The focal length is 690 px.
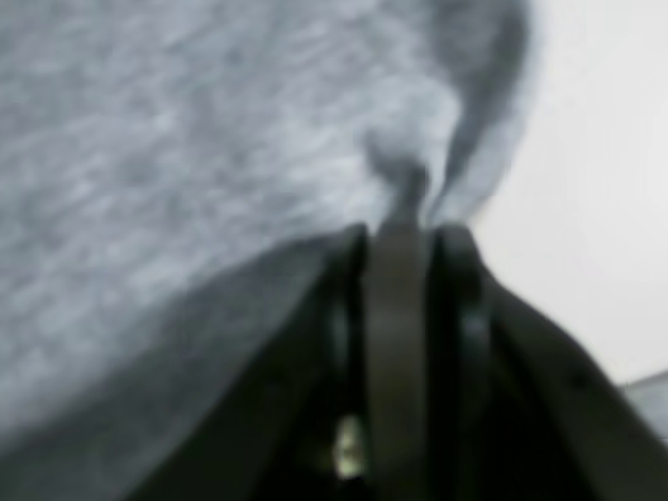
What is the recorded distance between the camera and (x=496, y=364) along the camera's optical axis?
3.51 inches

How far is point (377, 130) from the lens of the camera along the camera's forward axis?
112 millimetres

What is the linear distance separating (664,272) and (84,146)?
9.4 centimetres

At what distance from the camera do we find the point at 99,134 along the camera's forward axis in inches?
4.63

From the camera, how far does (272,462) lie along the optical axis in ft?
0.233

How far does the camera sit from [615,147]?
106 mm

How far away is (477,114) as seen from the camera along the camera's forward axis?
0.359 ft

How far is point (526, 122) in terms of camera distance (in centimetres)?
10.7

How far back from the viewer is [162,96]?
0.383 ft

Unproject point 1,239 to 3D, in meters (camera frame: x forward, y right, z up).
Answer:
(0.118, -0.052, 0.001)

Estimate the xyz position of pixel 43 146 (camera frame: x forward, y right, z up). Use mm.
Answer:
(118, -45, 16)

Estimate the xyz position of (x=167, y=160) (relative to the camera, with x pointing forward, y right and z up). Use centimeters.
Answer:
(11.5, -2.5, 1.4)

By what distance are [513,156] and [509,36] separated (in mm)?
18

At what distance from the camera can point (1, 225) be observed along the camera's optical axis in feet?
0.388
